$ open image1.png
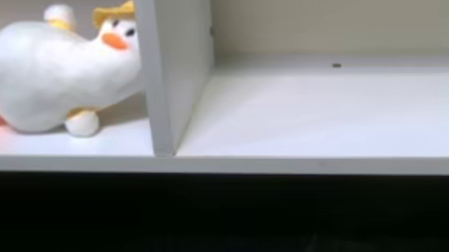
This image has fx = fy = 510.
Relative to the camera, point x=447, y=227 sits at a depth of 36.8 cm.
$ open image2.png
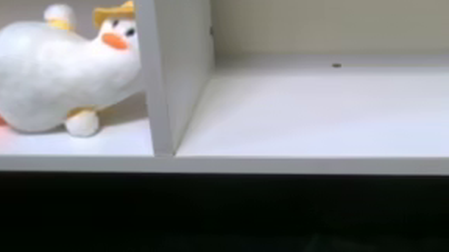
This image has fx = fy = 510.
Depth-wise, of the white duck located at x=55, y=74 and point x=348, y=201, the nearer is the white duck located at x=55, y=74.
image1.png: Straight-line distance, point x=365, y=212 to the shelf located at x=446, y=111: 10.0 cm.
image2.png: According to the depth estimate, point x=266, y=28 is 45.4 cm from the camera.
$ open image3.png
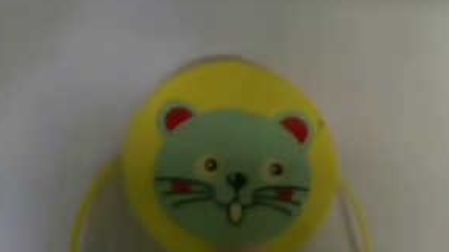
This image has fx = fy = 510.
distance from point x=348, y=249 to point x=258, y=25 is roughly 6.4 cm
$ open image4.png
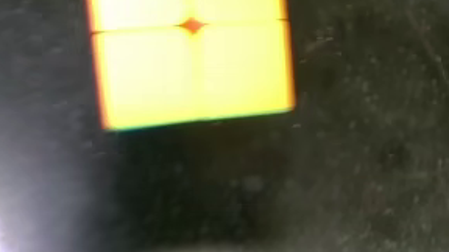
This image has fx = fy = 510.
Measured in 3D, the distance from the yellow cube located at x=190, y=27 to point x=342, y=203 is 9.5 cm.
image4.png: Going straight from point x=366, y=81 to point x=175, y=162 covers 7.8 cm.
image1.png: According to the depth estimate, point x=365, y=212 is 39.4 cm from the camera.
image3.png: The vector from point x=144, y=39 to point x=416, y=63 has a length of 7.5 cm.
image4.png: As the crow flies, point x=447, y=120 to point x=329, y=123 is 4.9 cm.
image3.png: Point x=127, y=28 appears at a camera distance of 13.3 cm.
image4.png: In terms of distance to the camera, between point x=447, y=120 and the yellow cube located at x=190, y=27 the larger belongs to point x=447, y=120.
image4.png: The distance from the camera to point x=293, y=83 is 18.8 cm.
